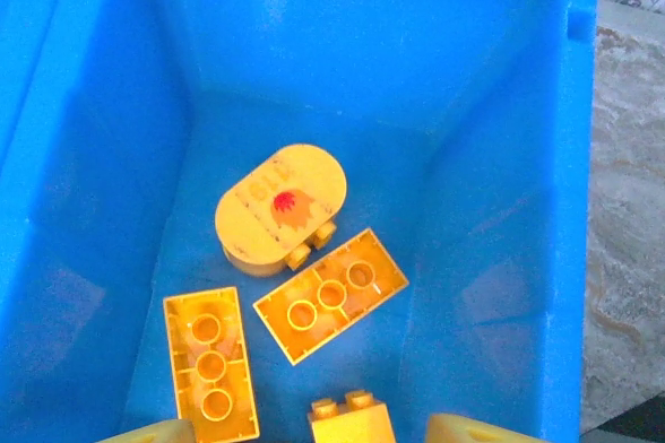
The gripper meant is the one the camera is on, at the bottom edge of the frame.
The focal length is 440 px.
how much to move the arm left or right and up or down so it lines up with the smooth blue bin at pixel 486,168
Answer in mm. Use signs: + is right and down.
66, -37

How far forward, along the gripper's axis, is the smooth blue bin at pixel 486,168 from the tips of the jaws? Answer in mm.
94

